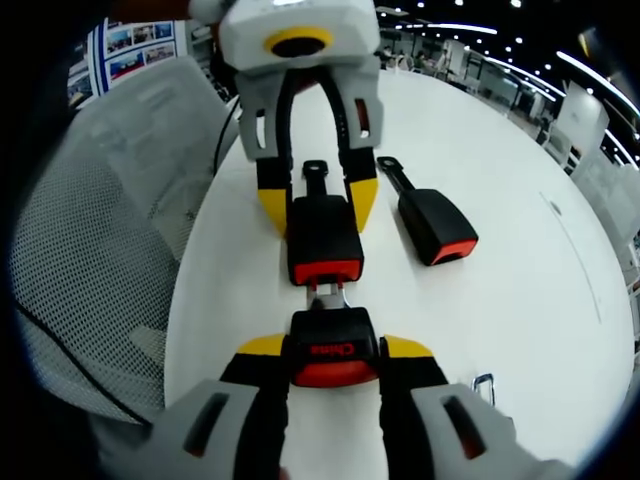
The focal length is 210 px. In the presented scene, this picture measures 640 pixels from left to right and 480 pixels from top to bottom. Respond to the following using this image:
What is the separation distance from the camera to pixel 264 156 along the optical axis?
12.8 cm

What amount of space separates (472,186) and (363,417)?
291 mm

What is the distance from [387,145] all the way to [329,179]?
127 mm

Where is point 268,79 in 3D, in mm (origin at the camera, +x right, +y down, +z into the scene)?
(-35, -101, 97)

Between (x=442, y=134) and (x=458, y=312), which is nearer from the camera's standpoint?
(x=458, y=312)

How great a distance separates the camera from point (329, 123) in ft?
1.05

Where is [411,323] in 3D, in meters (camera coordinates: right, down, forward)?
(0.060, 0.056, 0.134)

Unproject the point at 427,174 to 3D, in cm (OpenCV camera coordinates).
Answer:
(12.9, -9.0, 23.8)

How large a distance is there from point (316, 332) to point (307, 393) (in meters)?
0.04

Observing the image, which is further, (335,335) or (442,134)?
(442,134)

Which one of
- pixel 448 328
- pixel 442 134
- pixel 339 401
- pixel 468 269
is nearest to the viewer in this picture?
pixel 339 401

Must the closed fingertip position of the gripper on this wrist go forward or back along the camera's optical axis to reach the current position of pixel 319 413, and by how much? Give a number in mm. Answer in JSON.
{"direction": "back", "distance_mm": 27}

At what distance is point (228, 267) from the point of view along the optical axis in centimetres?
15.7

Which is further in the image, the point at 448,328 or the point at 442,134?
the point at 442,134

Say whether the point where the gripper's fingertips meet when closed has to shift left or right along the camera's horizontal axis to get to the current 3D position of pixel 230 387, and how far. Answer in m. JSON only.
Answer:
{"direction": "left", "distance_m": 0.038}

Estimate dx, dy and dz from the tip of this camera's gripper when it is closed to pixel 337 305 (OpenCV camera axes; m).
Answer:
(0.003, -0.023, 0.007)

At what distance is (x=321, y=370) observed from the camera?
97mm

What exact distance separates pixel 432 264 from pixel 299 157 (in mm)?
197

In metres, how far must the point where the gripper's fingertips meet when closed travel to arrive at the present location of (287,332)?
0.03

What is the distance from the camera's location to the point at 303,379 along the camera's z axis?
97mm

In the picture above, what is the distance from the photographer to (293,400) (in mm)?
103

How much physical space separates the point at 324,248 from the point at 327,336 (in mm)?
55

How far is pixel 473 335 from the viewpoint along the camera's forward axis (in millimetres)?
124

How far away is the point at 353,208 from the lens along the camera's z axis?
155 millimetres

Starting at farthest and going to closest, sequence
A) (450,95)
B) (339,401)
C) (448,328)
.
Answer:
1. (450,95)
2. (448,328)
3. (339,401)

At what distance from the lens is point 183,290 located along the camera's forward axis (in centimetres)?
14.2

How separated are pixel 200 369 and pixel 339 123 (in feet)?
0.63
